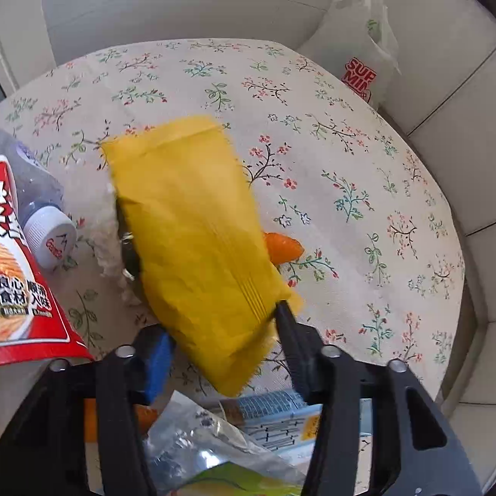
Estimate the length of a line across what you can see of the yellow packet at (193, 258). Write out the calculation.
Real size ≈ 5.3 cm
Edge pixels: (141, 281), (261, 229)
Size in pixels = √((261 − 141)² + (281 − 229)²) = 131 px
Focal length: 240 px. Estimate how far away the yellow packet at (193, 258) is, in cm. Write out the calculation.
Depth = focal length × real size / size in pixels = 240 × 5.3 / 131 = 9.7 cm
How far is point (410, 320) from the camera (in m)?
0.16
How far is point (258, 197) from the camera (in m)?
0.16
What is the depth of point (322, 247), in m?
0.16
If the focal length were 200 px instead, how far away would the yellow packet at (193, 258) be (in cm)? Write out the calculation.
Depth = focal length × real size / size in pixels = 200 × 5.3 / 131 = 8.1 cm
